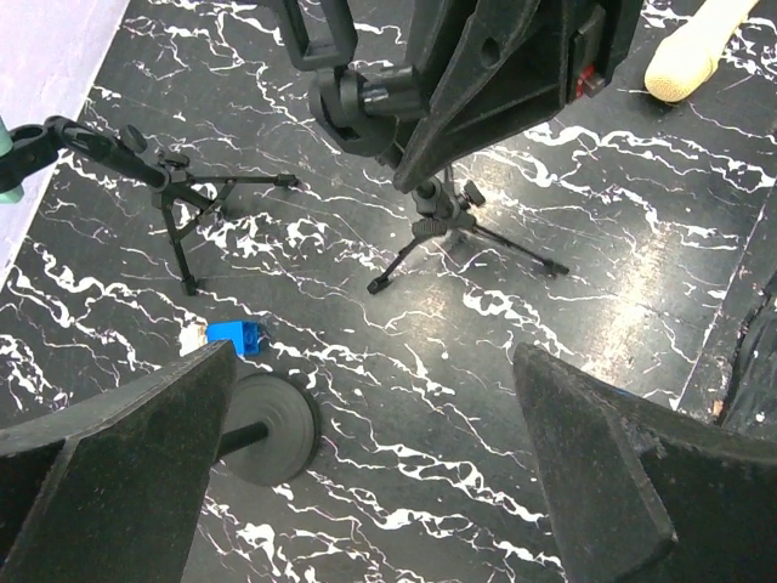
How far must the jaws travel forward to reach the level of the tripod stand located at 443,207? 7 inches
How far ahead of the fingertips, along the approach axis, is the cream microphone? 12 inches
The tripod stand located at 443,207 sits on which side of the fingers, left or right? right
Estimate the left/right move needed to align the gripper with the cream microphone. right: 10 inches
